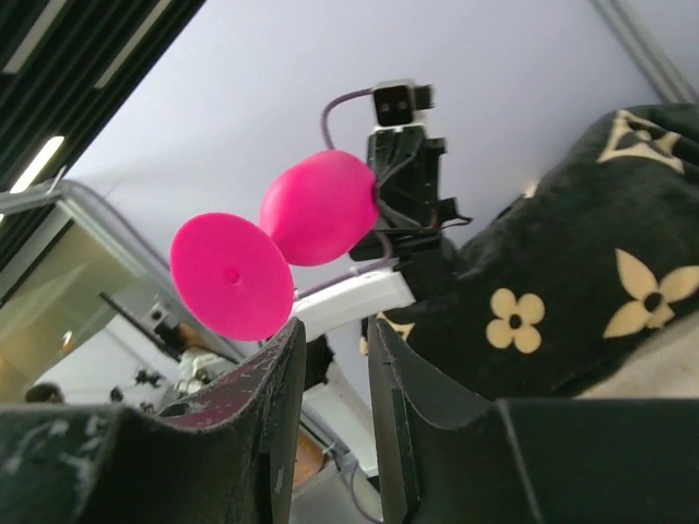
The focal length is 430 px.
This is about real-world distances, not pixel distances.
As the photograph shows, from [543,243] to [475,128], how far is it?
10.58 inches

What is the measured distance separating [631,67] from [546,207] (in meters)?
0.32

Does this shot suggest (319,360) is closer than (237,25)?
Yes

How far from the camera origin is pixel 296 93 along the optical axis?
2.682 ft

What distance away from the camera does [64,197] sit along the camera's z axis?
0.92 metres

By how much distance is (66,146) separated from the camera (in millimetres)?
3206

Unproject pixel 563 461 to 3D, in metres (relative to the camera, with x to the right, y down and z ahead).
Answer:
(0.016, 0.015, 0.031)

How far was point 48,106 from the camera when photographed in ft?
8.80

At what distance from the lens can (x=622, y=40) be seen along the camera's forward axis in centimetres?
73.0

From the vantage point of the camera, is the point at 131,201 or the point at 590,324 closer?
the point at 590,324

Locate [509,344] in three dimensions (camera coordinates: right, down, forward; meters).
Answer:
(0.263, 0.129, 0.700)

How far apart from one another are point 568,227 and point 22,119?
314.4cm

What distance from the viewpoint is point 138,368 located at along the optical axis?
3.54 meters

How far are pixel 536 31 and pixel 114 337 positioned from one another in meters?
3.71

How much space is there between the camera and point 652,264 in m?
0.62

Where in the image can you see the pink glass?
(232, 275)

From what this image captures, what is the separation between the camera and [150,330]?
97.9cm

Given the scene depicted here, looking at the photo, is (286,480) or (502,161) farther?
(502,161)
